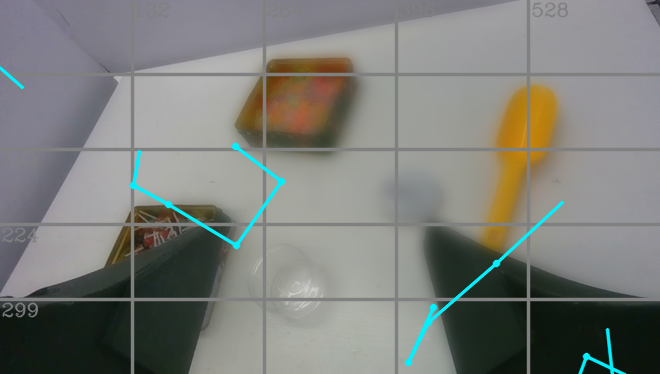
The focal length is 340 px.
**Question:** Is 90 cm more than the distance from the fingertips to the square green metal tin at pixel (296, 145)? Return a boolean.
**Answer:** true

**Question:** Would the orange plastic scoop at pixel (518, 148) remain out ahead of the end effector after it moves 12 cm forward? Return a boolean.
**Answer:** true

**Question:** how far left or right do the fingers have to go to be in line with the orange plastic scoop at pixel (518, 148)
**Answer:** Should be 24 cm right.

